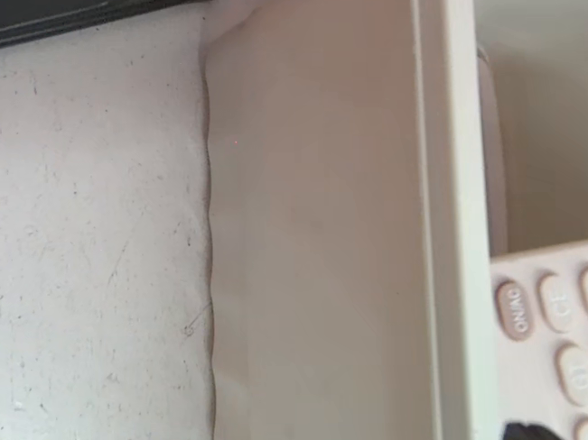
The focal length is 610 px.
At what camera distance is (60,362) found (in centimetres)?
23.1

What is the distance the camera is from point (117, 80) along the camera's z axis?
24.2 centimetres

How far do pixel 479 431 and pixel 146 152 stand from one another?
0.525ft

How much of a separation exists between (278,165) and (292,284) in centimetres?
4.0

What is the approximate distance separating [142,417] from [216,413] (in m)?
0.037

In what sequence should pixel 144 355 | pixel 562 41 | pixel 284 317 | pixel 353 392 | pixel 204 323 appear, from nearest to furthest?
pixel 353 392 → pixel 284 317 → pixel 144 355 → pixel 204 323 → pixel 562 41

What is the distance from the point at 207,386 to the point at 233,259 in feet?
0.193

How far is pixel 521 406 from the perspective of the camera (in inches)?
8.92

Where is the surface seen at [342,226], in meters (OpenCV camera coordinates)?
(0.014, 0.001, 0.194)

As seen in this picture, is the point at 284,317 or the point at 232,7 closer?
the point at 284,317

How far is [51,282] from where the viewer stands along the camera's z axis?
22.7cm

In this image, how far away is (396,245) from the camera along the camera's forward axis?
0.173 metres

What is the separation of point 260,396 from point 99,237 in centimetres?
8.4

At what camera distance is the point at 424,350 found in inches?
6.56

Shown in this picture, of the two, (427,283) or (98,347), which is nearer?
(427,283)

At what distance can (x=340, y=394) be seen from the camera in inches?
7.88

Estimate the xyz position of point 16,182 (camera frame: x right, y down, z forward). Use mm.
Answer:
(-104, -13, 216)

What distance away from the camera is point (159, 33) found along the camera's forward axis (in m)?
0.255

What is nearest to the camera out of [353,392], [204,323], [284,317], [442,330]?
[442,330]

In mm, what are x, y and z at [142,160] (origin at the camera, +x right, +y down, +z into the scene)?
(-66, -25, 252)

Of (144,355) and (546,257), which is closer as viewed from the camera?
(546,257)

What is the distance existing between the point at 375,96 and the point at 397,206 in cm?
3.0

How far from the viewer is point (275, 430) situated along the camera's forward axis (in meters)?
0.236
